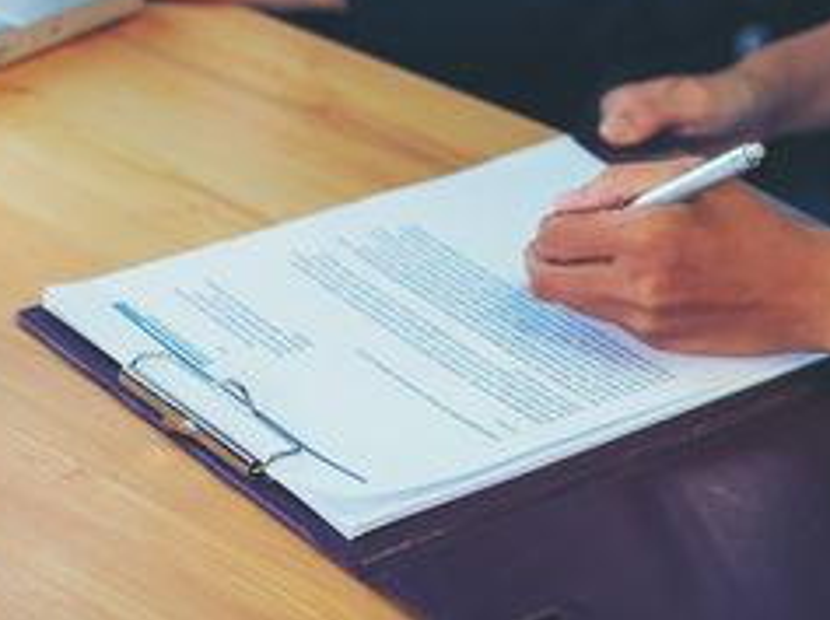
range to the printed document	124 centimetres
range to the white pen seen at x=702, y=176	123 centimetres
